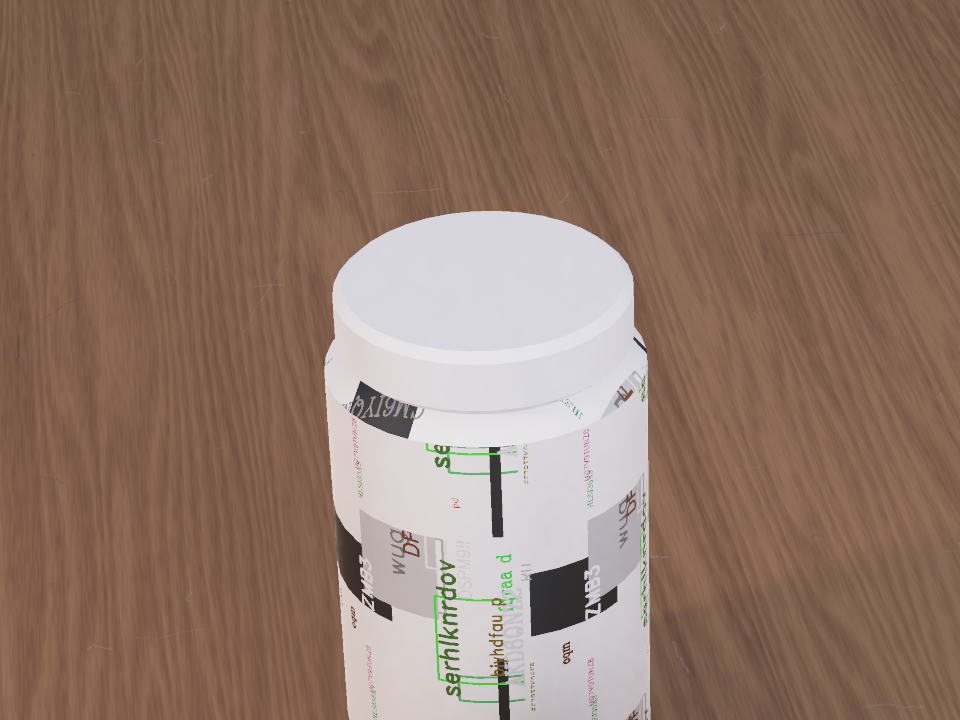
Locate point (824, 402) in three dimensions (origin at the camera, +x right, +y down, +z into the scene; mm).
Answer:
(93, 11, 866)

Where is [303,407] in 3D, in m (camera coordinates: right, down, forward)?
(-0.048, 0.013, 0.872)

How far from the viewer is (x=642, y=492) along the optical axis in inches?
27.02

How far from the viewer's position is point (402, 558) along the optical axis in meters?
0.67

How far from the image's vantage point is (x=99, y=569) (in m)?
0.81

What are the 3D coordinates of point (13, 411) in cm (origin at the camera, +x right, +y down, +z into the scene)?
(-12.8, 1.4, 87.6)

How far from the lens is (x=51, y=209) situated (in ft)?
3.20

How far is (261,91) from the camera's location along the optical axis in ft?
3.41

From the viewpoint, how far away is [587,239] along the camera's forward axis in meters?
0.68

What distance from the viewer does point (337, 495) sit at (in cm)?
68.7

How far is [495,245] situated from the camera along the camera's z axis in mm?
683

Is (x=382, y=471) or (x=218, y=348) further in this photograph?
(x=218, y=348)

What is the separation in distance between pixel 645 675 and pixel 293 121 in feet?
1.16

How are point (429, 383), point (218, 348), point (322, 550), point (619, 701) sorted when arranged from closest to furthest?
point (429, 383) < point (619, 701) < point (322, 550) < point (218, 348)

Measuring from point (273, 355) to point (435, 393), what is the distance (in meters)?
0.25

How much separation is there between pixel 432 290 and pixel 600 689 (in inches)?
3.82

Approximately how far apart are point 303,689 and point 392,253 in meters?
0.13

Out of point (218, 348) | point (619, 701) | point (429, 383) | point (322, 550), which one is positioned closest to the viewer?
point (429, 383)

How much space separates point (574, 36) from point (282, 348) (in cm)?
21.6

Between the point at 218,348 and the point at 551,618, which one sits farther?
the point at 218,348

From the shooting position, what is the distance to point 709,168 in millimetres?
984

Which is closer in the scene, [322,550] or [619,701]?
[619,701]

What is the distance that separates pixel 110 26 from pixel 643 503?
45.3cm
